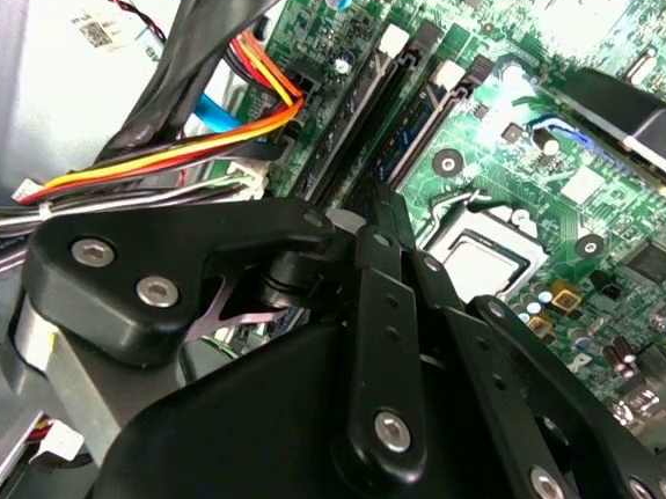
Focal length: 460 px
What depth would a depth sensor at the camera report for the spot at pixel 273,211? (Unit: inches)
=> roughly 4.5 in
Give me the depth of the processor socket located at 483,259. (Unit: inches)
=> roughly 7.7 in
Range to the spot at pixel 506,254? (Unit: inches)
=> roughly 7.6 in
